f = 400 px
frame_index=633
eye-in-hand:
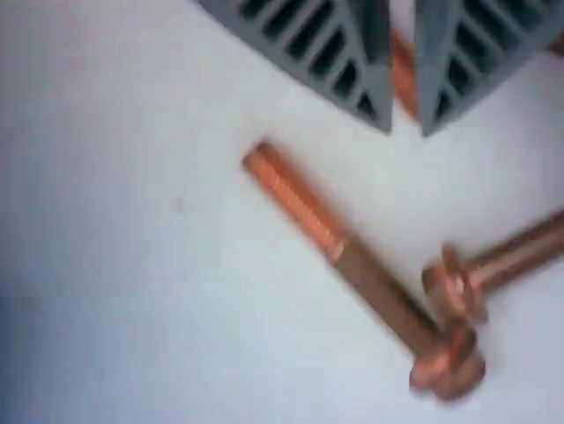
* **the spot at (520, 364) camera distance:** 0.176 m
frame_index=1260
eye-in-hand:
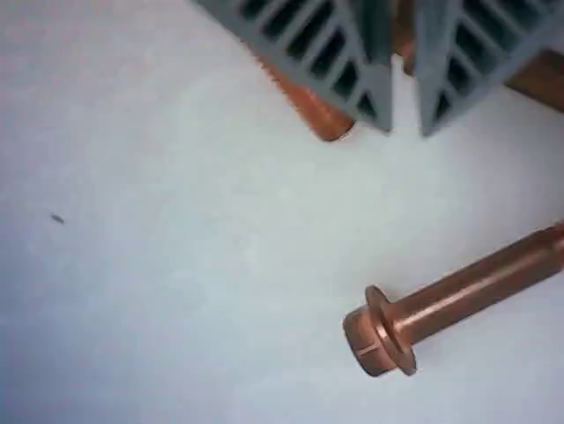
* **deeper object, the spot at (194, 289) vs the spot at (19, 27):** the spot at (19, 27)
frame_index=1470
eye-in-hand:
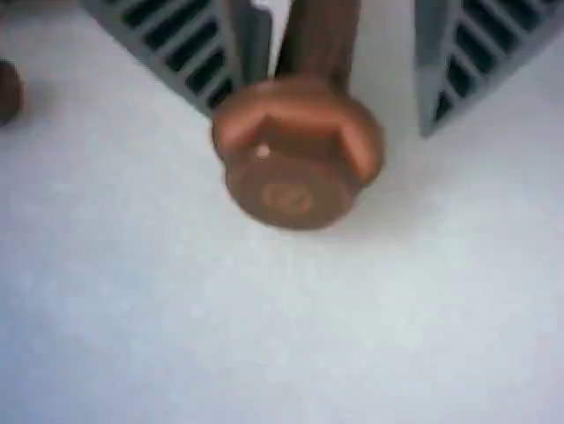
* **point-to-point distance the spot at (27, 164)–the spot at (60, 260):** 0.032 m
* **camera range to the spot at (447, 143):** 0.120 m
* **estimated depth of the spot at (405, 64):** 0.106 m
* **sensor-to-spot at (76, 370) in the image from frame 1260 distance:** 0.153 m
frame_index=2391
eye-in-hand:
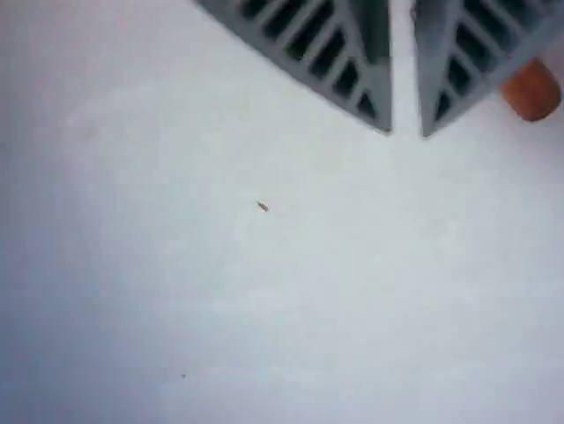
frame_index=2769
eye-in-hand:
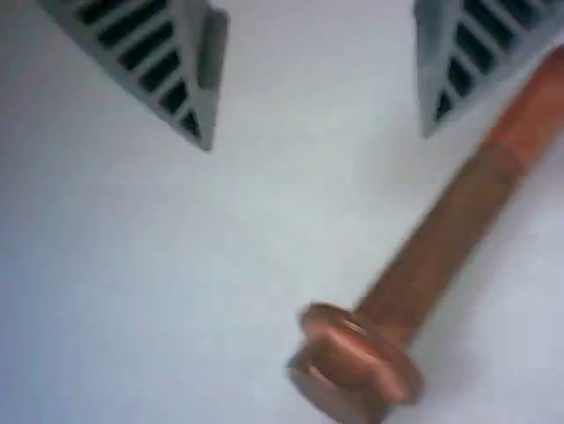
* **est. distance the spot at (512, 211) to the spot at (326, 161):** 0.101 m
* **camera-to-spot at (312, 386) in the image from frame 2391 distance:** 0.159 m
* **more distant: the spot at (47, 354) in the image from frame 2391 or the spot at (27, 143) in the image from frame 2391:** the spot at (27, 143) in the image from frame 2391
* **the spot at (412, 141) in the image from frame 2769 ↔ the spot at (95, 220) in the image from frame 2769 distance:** 0.134 m
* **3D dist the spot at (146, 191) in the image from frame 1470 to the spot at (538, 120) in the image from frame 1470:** 0.118 m
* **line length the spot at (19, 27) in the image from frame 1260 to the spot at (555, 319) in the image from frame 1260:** 0.291 m
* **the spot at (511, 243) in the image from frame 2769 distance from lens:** 0.204 m
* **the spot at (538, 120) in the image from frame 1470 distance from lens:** 0.121 m
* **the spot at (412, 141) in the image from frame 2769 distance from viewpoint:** 0.171 m
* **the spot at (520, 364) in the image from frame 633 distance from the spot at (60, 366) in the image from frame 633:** 0.196 m
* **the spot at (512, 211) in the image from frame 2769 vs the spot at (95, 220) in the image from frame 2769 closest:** the spot at (95, 220) in the image from frame 2769
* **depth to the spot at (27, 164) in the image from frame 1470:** 0.101 m
